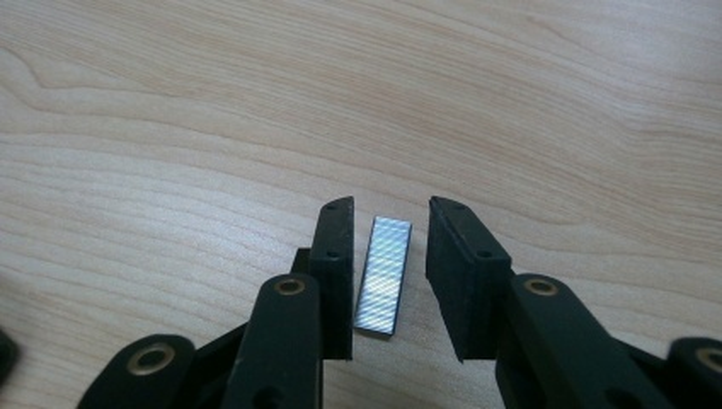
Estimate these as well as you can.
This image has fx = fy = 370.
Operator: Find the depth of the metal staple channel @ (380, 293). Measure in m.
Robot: approx. 0.112 m
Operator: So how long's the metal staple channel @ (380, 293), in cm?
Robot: approx. 3.5 cm
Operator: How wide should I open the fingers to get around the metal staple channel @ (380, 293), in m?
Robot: approx. 0.012 m
